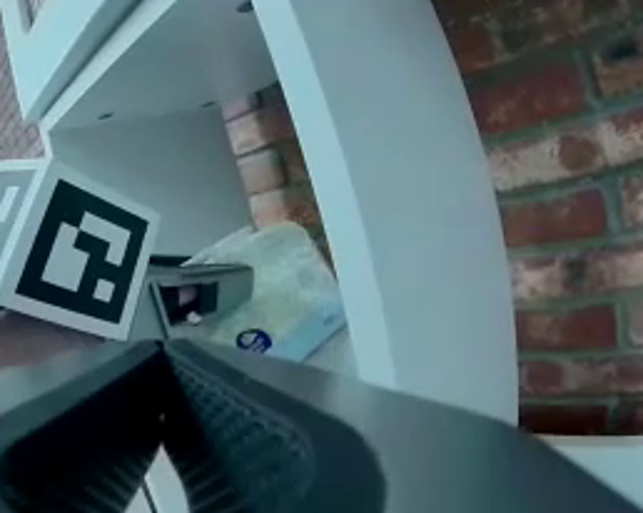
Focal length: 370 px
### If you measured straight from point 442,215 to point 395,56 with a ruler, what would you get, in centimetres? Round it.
8 centimetres

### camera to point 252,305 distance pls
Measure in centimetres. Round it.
28 centimetres

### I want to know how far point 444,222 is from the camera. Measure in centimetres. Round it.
20 centimetres

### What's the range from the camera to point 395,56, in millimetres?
182 millimetres

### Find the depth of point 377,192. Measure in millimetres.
143 millimetres

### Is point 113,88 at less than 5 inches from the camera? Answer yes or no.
no

